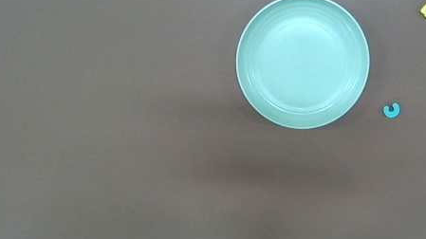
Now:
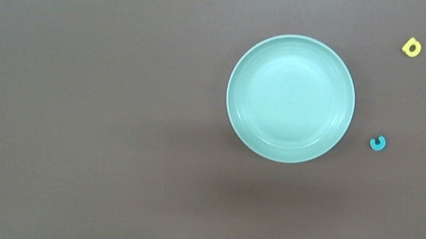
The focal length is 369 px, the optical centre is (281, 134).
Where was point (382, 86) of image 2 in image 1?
[398, 51]
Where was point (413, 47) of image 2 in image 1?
out of view
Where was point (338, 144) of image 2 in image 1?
[350, 111]
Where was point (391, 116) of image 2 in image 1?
[406, 82]
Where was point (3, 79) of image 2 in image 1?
[7, 39]
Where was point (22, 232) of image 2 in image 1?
[32, 196]
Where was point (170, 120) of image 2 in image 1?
[178, 84]
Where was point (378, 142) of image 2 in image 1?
[391, 109]
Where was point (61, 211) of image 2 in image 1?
[70, 175]
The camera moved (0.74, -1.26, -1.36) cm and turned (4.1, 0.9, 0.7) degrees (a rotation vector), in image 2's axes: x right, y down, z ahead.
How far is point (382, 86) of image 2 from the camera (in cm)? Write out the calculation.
Match in image 1: (398, 51)
Lens distortion: small
Without the rotation = (398, 51) rotated by (-4.1, -0.9, -0.7) degrees = (389, 77)
Parallax in y = 77 - 86 = -9 px, too small to triangulate
Estimated depth ≈ 58.1 cm
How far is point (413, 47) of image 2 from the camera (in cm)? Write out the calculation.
Match in image 1: out of view, so can't triangulate
Estimated depth ≈ 56.4 cm
